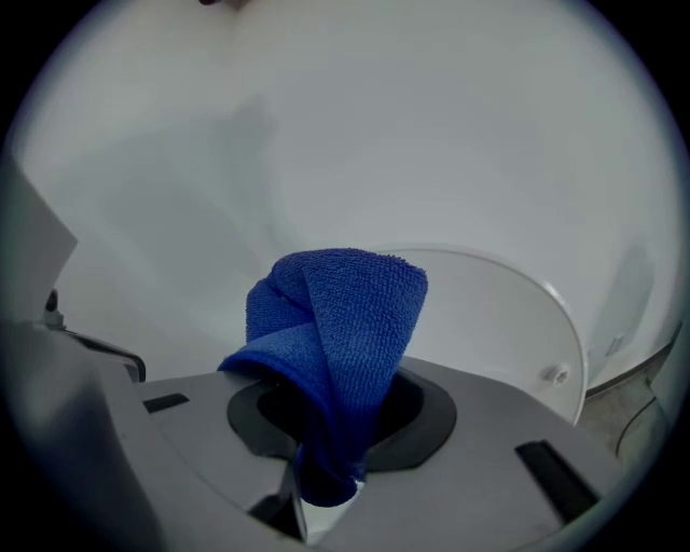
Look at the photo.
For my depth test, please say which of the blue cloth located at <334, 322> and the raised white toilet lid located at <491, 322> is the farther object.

the raised white toilet lid

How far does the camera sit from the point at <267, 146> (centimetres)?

38.0 cm

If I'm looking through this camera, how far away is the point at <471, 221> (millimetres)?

291 mm

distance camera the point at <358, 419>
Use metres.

0.064 m

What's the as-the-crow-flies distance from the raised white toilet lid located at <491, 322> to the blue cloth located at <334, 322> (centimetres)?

47.1 cm

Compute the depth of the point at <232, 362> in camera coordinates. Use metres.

0.063 m

